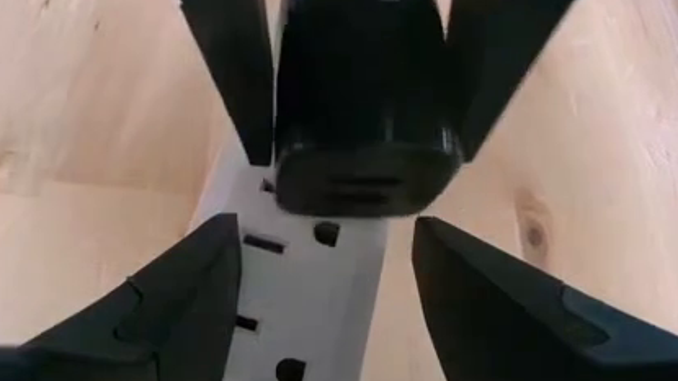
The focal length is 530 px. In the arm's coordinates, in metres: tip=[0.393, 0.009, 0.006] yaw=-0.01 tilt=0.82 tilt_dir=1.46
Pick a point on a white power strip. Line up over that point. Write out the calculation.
White power strip: at (311, 278)
Spot straight below the gripper: (327, 248)
Error right in the image ≈ -0.004 m
Error up in the image ≈ -0.007 m
Image right, in the arm's axes = (cos(yaw), sin(yaw)) = (cos(-0.01), sin(-0.01)) = (1.000, -0.010)
Image up, in the arm's axes = (-sin(yaw), cos(yaw)) = (0.010, 1.000)
Move = error right × image right + error up × image up = -0.004 × (1.000, -0.010) + (-0.007) × (0.010, 1.000) = (-0.004, -0.007) m
New position = tip + move = (0.393, 0.009) + (-0.004, -0.007) = (0.389, 0.002) m
Distance to move = √((-0.004)² + (-0.007)²) = 0.008 m
Lined up already (within 0.02 m)? 0.008 < 0.02, so yes
